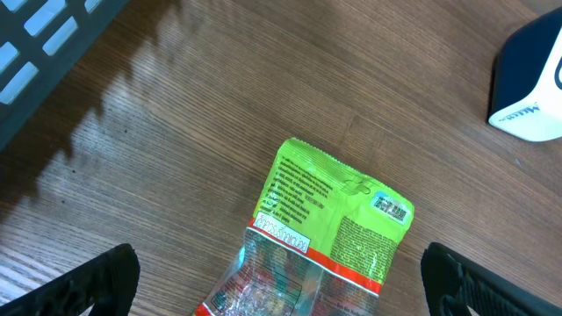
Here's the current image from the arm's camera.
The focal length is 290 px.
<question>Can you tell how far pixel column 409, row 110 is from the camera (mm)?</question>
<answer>about 299 mm</answer>
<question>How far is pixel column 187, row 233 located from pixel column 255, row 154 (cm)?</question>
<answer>about 8 cm</answer>
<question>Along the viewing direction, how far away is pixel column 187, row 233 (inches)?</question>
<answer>about 9 in</answer>
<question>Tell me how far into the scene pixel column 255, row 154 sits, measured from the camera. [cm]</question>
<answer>about 24 cm</answer>
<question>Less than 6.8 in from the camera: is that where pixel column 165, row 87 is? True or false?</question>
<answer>false</answer>
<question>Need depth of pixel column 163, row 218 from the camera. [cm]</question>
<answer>about 21 cm</answer>
